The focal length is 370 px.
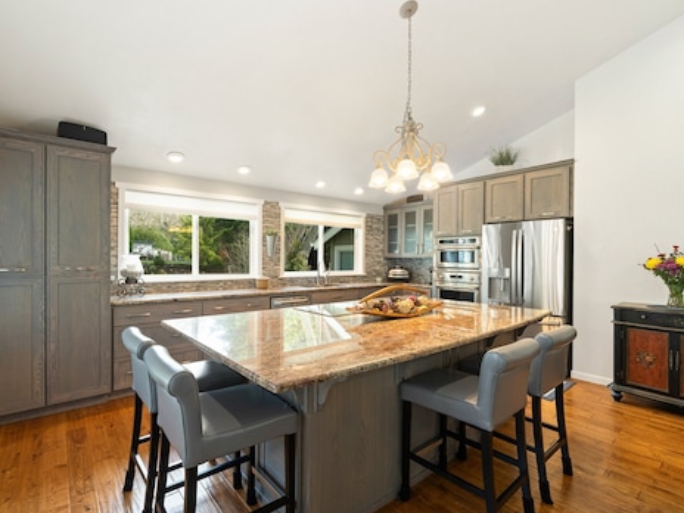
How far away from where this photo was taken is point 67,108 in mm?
2890

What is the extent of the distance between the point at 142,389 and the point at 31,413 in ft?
6.33

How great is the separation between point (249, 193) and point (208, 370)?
10.9ft

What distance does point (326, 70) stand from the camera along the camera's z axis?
126 inches

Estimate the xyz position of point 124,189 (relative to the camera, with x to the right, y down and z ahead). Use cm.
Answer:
(-235, -72, 386)

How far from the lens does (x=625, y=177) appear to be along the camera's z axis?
3917 mm

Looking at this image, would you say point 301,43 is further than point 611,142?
No

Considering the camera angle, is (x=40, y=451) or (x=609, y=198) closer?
(x=40, y=451)

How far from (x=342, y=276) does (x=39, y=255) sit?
416 centimetres

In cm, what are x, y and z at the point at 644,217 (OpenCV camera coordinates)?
(286, -36, 380)

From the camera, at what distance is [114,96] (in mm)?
2904

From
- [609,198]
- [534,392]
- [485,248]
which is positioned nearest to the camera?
[534,392]

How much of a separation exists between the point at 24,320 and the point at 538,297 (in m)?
4.86

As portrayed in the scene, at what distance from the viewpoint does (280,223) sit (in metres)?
5.28

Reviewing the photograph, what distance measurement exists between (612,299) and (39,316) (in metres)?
5.25

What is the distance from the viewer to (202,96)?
10.3ft

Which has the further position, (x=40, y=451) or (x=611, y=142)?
(x=611, y=142)

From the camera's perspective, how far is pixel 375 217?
6644 mm

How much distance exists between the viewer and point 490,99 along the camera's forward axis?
4118 mm

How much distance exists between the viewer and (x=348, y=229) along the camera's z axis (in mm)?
6495

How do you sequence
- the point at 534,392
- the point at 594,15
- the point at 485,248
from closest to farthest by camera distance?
the point at 534,392 < the point at 594,15 < the point at 485,248

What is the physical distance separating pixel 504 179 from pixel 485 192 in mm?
270

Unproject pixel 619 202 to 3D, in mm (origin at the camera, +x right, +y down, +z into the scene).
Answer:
(2722, -517, 3929)
